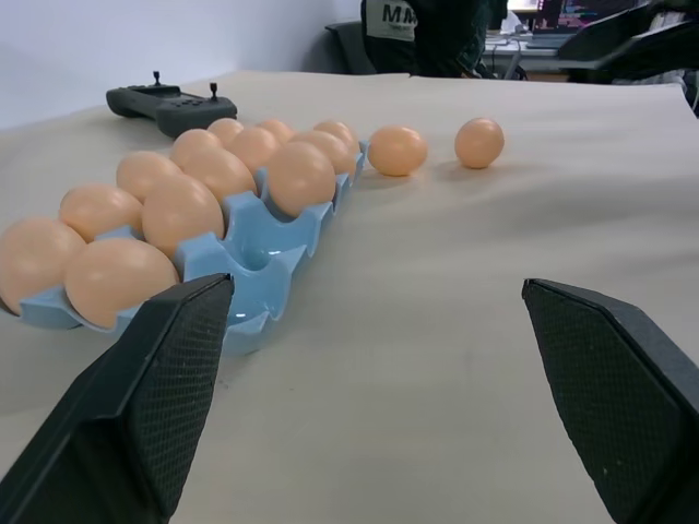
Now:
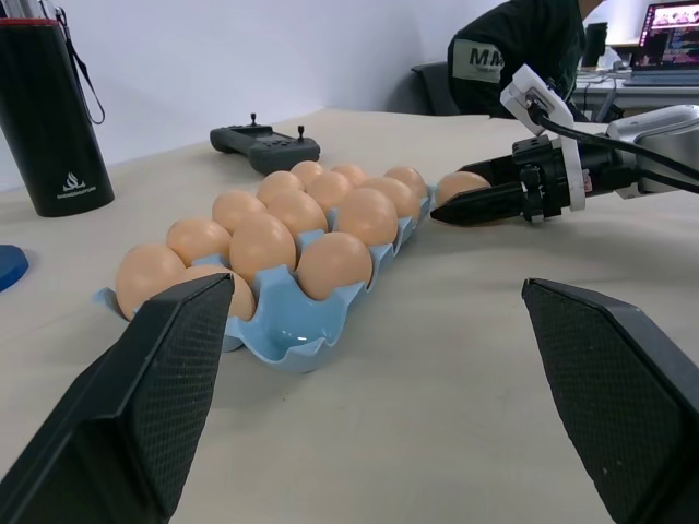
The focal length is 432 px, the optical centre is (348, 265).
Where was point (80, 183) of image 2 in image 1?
out of view
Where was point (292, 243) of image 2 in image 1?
[217, 208]
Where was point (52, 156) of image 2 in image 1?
out of view
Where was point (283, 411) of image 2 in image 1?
[226, 399]
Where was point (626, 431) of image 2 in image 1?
on the gripper
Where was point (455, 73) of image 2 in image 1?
[370, 31]
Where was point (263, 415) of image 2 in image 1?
hidden
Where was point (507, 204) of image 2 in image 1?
moved
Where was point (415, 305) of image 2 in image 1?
[360, 267]
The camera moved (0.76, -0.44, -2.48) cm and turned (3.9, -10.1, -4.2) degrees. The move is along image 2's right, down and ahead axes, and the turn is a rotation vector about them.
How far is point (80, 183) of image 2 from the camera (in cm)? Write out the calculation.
Match in image 1: out of view, so can't triangulate
Depth ≈ 44.0 cm
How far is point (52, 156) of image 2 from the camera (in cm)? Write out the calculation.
Match in image 1: out of view, so can't triangulate
Depth ≈ 41.4 cm
